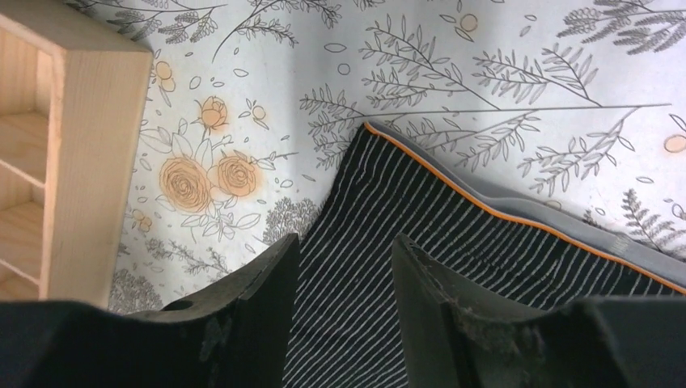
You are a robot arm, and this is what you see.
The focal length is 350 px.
[request] what is distance of point <334, 338> to the camera
1. 15.9cm
2. 10.6cm
3. 23.9cm
4. 35.9cm
[reply] 3
[request] Quick one: depth of point <586, 235>?
1. 17.7cm
2. 35.5cm
[reply] 1
[request] Next: point <478, 236> or point <39, 203>, which is closer to the camera?
1. point <39, 203>
2. point <478, 236>
[reply] 2
